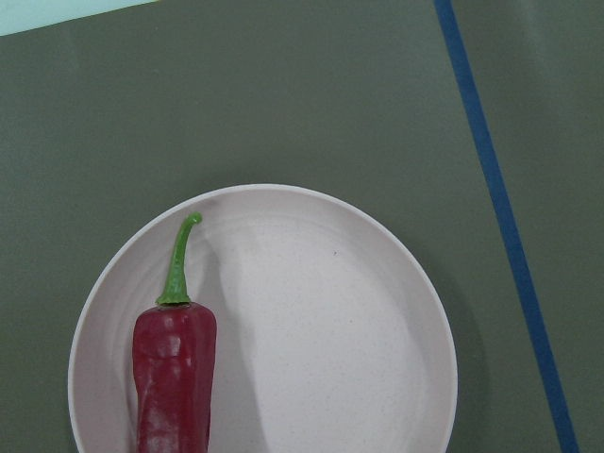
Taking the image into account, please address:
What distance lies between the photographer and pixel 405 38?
0.27 metres

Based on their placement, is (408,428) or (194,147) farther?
(194,147)

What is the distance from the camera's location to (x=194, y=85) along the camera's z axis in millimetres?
268

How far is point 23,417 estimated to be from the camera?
0.816ft

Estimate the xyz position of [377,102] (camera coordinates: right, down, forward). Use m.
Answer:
(0.046, -0.077, 0.267)

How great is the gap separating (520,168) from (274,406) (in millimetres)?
202

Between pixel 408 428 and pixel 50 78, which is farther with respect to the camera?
pixel 50 78

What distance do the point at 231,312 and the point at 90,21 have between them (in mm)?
201

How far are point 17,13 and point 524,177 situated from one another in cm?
33.0

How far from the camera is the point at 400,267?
0.773 ft

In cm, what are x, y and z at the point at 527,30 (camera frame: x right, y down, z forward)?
(14.1, -12.4, 27.3)

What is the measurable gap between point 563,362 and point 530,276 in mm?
53

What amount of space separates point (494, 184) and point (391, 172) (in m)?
0.06

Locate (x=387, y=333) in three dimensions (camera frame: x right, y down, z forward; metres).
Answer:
(0.048, 0.060, 0.248)

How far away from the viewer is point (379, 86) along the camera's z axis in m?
0.27

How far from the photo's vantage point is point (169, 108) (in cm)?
26.6

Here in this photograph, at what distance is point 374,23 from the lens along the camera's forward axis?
0.27 metres

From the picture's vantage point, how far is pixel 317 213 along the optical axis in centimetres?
24.3

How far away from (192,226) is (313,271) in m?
0.07

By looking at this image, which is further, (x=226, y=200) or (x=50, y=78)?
(x=50, y=78)

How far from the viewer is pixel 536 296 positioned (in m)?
0.26
